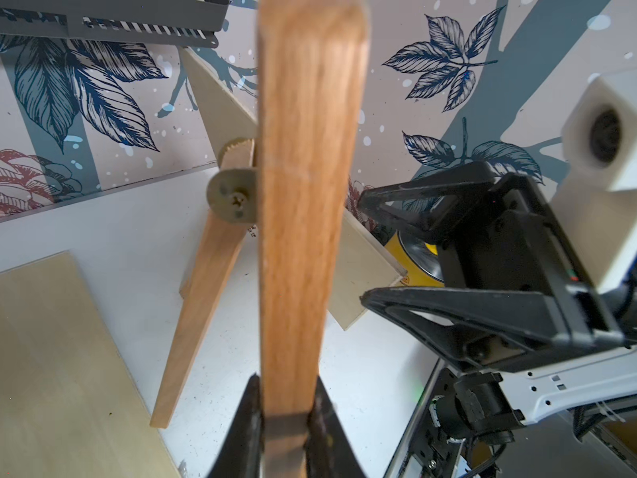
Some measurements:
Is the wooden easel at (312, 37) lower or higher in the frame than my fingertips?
higher

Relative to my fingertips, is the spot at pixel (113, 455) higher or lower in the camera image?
lower

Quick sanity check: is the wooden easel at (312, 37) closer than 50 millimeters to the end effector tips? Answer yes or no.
no

